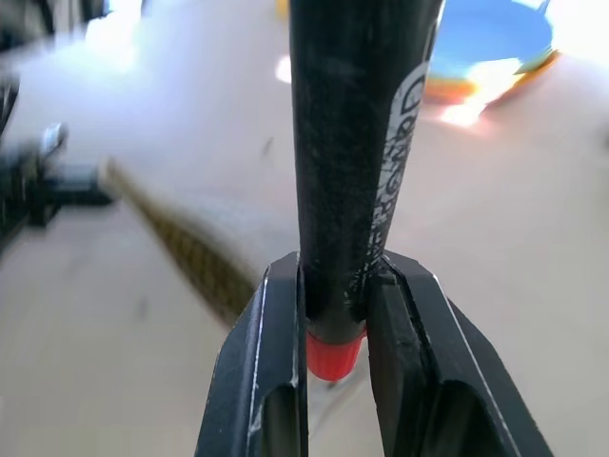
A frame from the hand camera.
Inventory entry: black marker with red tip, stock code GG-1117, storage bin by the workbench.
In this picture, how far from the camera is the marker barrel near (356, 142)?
0.054 metres
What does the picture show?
A dark gripper holds a black, pen-like cylinder with a red tip above a pale surface, with a blurry blue and orange round object and other items in the background.
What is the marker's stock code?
The marker's stock code is GG-1117.
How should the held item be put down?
Lower it gently until it is supported by the surface, then open the jaws slowly so it doesn't drop or roll away.
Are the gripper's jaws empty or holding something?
Holding something.
